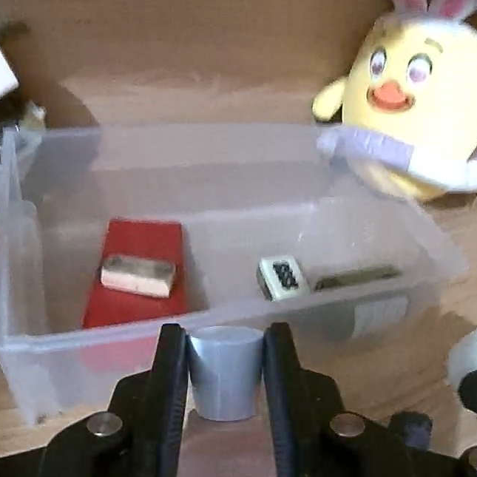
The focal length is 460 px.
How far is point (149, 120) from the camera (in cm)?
41.6
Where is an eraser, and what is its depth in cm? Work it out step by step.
Pixel: (138, 275)
Opposite edges: (99, 269), (173, 281)
Span in the image = √((173 - 99)² + (281 - 269)²) = 75 px
Physical span ≈ 4.2 cm
Distance from the camera = focal length · physical span / span in the image = 460 · 4.2 / 75 = 25.8 cm
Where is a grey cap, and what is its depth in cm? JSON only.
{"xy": [225, 371], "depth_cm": 11.0}
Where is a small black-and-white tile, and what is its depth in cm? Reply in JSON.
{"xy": [282, 276], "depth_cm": 29.1}
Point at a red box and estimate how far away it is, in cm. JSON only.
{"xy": [147, 238], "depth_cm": 31.3}
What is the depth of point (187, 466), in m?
0.097
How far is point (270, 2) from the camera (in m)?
0.382
